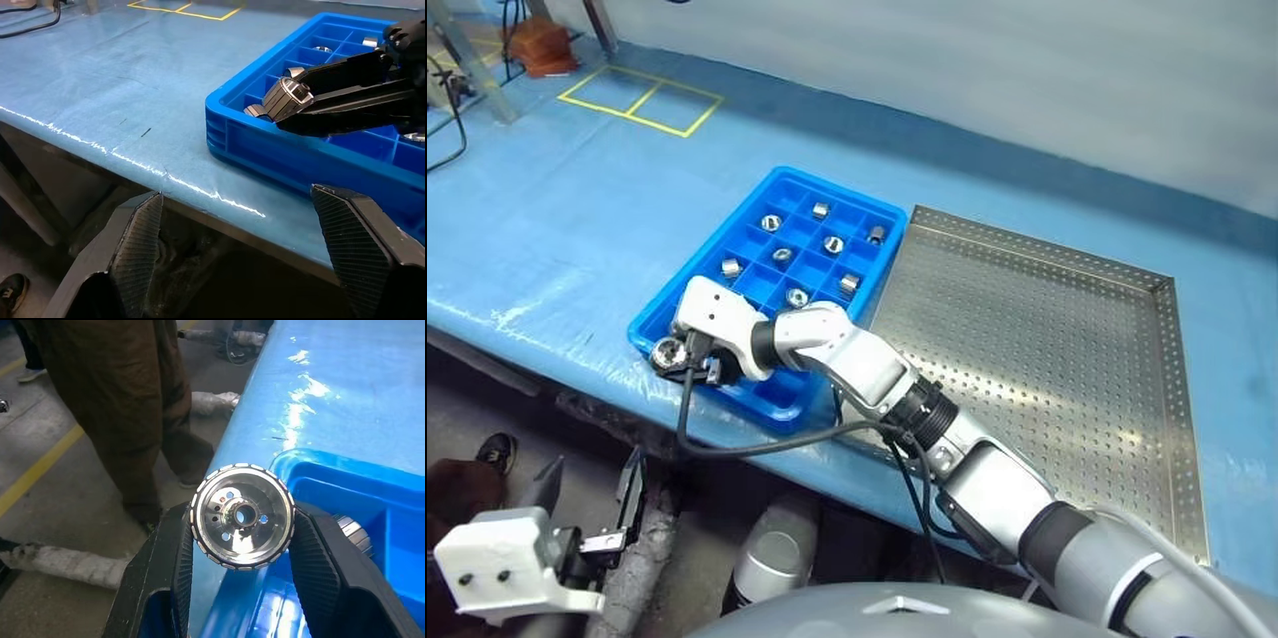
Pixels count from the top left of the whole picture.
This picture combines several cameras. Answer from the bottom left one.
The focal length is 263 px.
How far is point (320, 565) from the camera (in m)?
0.068
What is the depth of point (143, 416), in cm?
62.7
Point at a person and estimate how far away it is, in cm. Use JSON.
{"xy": [126, 406], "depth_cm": 58.4}
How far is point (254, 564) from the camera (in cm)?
8.5
